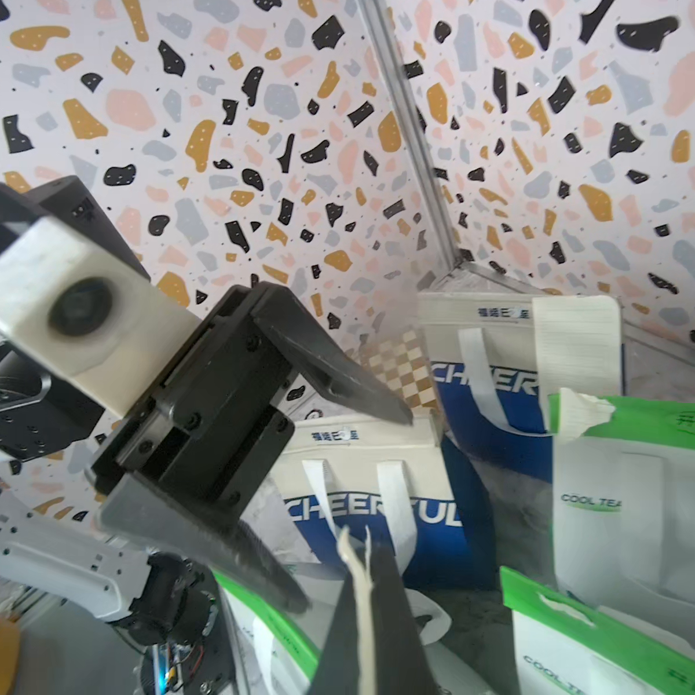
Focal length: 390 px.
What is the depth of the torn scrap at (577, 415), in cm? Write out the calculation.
Actual size ≈ 3.5 cm
Endpoints: (558, 414), (610, 417)
Apparent size = √((610 − 558)² + (417 − 414)²) = 52 px
Distance from the camera = focal length × actual size / apparent size = 390 × 3.5 / 52 = 26.2 cm
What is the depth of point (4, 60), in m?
0.496
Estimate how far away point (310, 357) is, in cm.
16.0
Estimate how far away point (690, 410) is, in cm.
25.1
